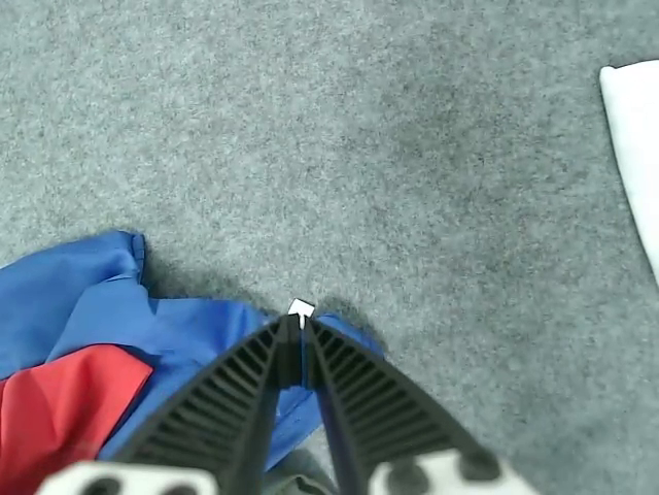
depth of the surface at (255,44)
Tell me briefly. The surface at (255,44) lies at roughly 31.1 centimeters from the camera.
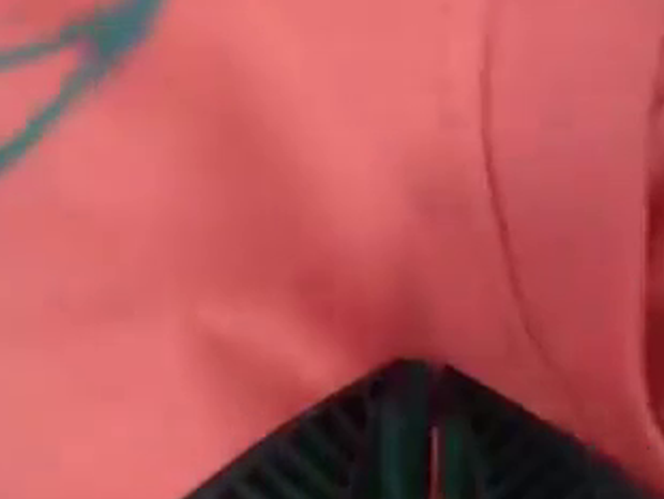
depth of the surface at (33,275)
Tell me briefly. The surface at (33,275) lies at roughly 12.5 centimeters from the camera.
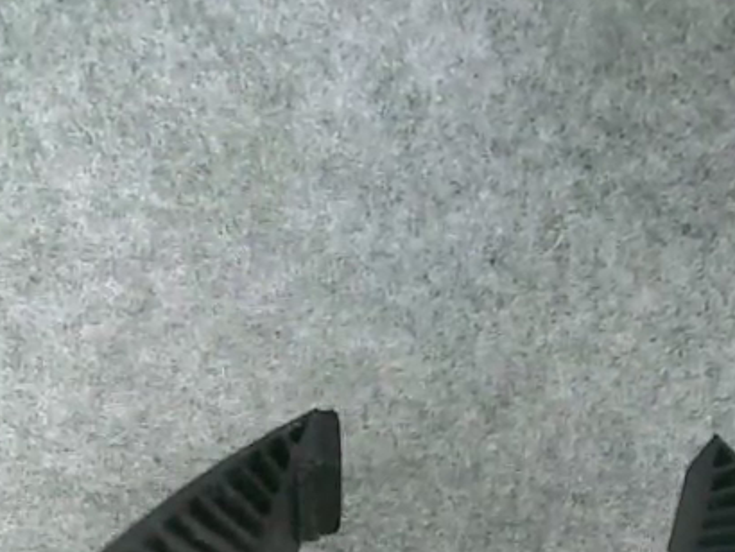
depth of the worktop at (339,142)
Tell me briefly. The worktop at (339,142) lies at roughly 22.7 centimeters from the camera.
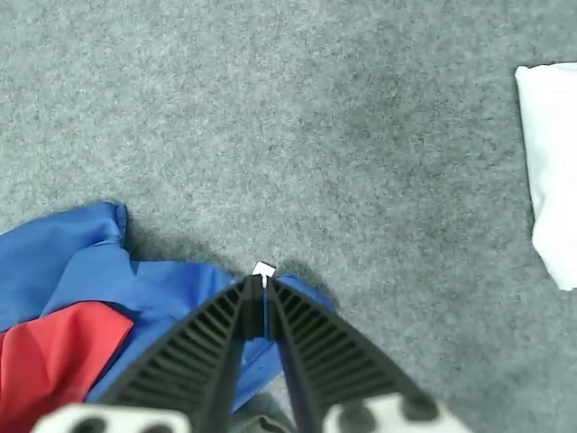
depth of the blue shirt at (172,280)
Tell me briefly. The blue shirt at (172,280) lies at roughly 27.2 centimeters from the camera.
